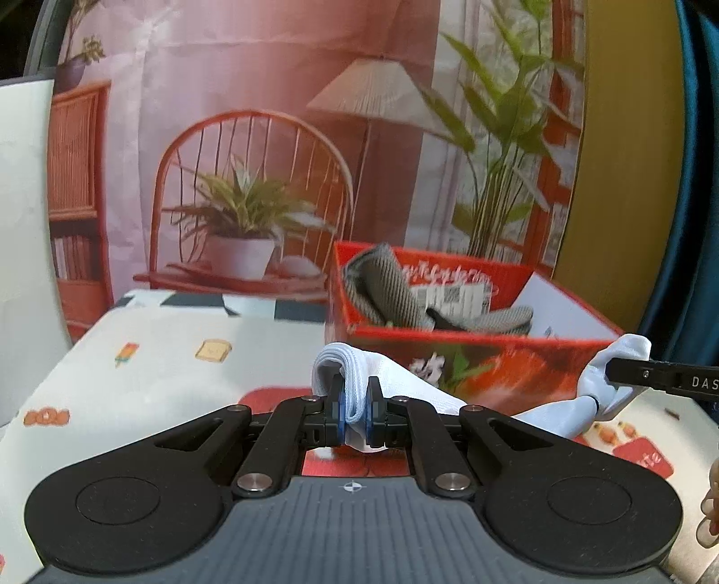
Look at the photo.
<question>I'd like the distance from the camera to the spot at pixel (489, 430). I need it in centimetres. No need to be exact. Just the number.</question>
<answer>8</answer>
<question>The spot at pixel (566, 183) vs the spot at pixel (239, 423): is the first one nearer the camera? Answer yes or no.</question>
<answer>No</answer>
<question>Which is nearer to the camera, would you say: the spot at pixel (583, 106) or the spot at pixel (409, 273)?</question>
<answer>spot at pixel (409, 273)</answer>
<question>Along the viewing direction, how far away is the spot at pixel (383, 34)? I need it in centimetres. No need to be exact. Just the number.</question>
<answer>48</answer>
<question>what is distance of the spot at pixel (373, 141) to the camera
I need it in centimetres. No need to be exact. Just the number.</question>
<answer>58</answer>
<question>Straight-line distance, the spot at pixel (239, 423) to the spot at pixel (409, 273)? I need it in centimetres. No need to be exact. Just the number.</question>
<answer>38</answer>
